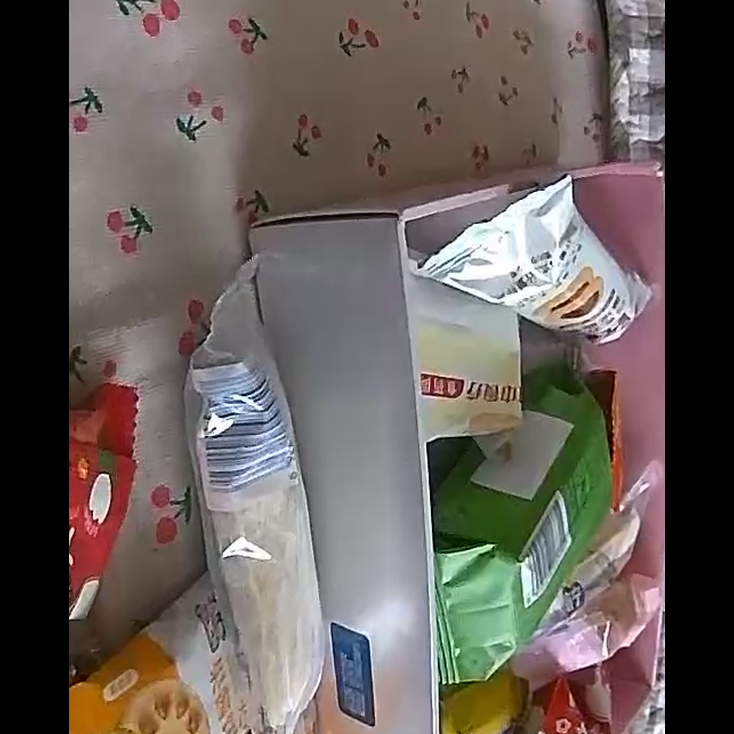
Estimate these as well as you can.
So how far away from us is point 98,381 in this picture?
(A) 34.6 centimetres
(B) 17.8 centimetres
B
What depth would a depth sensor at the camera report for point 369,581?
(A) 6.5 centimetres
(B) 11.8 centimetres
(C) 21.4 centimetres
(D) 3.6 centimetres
C
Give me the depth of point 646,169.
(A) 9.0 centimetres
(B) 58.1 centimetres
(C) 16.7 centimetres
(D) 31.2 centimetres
D
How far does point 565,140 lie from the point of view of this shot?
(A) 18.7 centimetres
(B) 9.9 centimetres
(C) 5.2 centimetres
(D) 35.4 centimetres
D
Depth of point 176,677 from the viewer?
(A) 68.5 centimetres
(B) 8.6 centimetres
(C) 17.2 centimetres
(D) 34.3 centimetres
C
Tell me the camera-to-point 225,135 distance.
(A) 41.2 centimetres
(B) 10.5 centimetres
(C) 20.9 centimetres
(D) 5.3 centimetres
C
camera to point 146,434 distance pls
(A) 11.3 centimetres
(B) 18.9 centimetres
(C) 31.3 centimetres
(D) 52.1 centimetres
B
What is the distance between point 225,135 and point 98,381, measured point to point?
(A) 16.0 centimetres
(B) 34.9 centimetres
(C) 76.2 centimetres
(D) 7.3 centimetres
D
